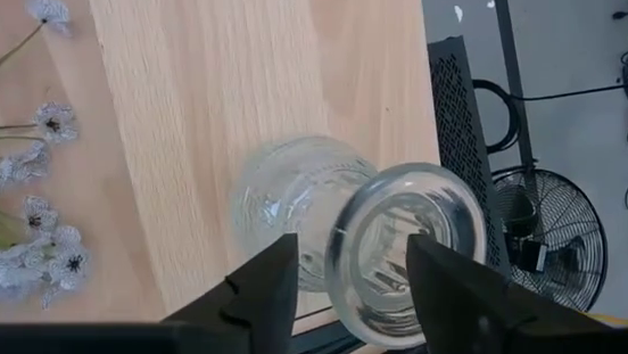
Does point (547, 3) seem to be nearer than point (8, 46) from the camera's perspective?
No

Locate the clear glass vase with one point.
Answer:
(341, 235)

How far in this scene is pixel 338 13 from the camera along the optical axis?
229 millimetres

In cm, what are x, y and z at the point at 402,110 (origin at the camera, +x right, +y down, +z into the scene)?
(6.0, -4.5, 25.0)

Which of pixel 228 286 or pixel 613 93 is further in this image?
pixel 613 93

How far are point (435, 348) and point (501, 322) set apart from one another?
3.1 cm

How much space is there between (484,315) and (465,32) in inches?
63.57

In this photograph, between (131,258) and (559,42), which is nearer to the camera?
(131,258)

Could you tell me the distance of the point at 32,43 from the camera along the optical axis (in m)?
0.295

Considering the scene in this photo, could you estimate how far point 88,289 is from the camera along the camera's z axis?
319 millimetres

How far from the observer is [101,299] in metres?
0.323

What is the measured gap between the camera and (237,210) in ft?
0.709

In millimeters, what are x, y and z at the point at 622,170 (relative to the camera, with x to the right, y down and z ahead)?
(1569, -35, 1847)

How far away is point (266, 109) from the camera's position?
0.218 meters

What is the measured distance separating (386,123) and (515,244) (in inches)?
42.67

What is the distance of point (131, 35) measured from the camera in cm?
19.0

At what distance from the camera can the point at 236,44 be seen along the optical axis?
0.686ft

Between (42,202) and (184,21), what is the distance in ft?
0.704
